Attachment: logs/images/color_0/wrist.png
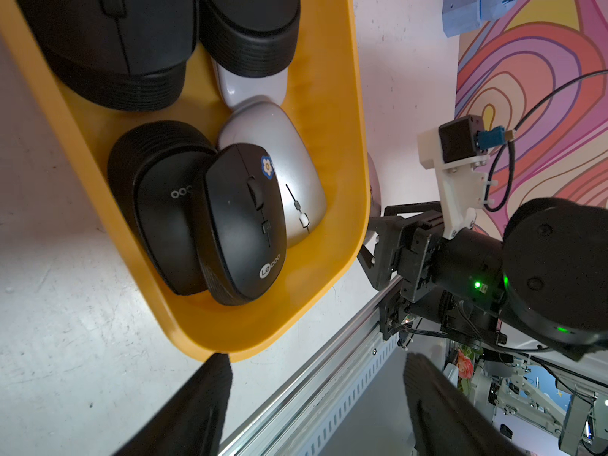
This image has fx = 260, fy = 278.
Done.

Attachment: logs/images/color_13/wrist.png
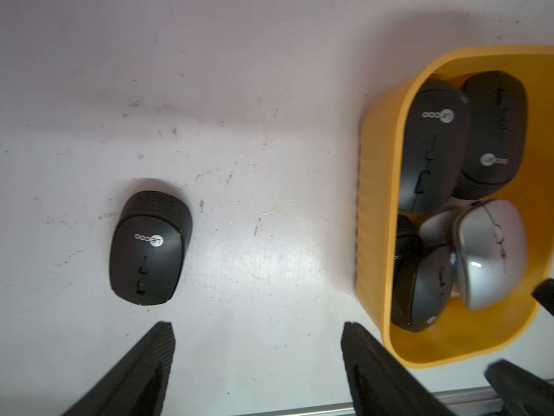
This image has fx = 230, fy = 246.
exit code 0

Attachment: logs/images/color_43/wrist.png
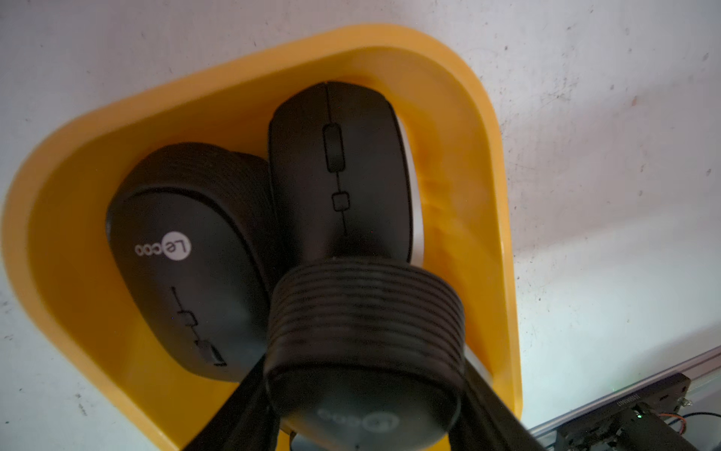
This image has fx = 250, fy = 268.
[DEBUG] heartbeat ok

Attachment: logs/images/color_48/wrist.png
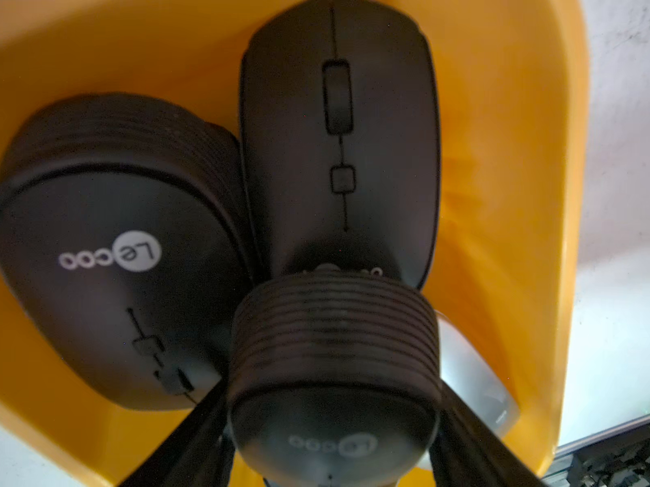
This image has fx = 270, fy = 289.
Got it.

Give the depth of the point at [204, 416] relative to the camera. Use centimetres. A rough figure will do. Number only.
8
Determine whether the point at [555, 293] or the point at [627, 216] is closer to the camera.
point at [555, 293]
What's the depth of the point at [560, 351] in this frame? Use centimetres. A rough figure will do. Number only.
11
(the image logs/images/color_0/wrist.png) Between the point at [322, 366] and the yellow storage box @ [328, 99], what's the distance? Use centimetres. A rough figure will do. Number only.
27
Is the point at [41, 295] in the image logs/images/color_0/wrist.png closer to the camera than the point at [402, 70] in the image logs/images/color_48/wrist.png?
nope
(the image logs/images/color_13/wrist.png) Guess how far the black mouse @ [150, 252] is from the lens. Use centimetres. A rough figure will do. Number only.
18
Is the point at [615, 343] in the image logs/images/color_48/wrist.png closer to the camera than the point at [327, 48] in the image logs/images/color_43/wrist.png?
nope
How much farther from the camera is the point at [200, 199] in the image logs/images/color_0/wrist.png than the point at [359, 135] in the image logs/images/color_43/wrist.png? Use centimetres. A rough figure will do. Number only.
3
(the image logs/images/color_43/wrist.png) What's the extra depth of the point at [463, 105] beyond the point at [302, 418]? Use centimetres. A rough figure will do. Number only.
2
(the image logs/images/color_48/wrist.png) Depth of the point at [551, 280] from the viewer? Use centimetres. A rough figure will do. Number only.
10
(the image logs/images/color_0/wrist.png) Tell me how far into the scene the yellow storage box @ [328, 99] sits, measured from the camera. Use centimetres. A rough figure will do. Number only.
20
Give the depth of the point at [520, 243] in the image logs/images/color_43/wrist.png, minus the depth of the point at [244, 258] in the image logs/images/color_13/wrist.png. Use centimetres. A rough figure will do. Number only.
-3
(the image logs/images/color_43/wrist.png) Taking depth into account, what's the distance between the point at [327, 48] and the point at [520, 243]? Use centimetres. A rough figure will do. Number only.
20
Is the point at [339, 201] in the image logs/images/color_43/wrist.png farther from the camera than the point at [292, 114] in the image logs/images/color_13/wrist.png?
nope
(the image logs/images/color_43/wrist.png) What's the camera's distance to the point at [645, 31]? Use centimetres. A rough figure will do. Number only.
17
